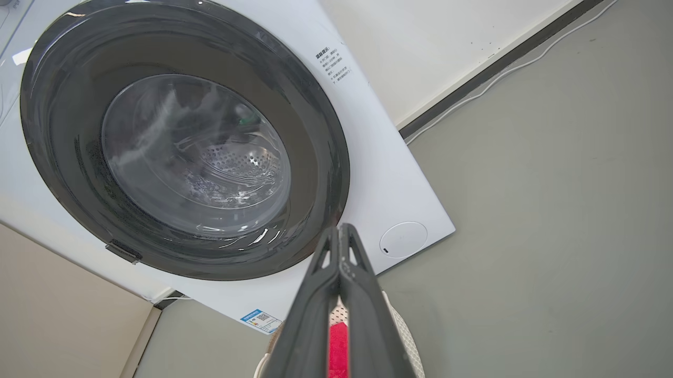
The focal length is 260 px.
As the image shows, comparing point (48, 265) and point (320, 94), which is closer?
point (320, 94)

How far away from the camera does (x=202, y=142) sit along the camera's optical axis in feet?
1.49

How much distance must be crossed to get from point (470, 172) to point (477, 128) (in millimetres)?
216

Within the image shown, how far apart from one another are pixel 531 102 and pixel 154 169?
101.0 cm

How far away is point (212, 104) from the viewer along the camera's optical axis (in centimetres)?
40.8

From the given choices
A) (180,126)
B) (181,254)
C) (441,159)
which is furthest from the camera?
(441,159)

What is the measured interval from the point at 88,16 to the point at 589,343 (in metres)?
0.80

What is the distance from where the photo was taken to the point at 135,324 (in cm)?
140.6

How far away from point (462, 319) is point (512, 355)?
3.87 inches

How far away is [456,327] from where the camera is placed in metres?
0.49

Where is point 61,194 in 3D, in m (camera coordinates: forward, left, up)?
(0.407, 0.458, 0.028)

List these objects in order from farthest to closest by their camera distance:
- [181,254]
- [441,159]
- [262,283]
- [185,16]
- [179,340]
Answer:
[179,340] → [441,159] → [262,283] → [181,254] → [185,16]

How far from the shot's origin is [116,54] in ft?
1.02

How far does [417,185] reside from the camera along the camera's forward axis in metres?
0.52

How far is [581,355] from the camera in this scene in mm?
357

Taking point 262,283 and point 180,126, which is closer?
point 180,126

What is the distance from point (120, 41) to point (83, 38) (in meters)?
0.04

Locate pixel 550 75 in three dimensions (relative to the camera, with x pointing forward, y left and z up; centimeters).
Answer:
(78.6, -68.4, 43.4)

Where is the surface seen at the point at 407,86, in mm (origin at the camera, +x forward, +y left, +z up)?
(980, -272, 479)

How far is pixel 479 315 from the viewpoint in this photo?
0.48 meters

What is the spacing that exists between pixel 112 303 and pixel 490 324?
1.79m

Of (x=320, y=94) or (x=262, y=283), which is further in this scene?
(x=262, y=283)

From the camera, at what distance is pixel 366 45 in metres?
0.88
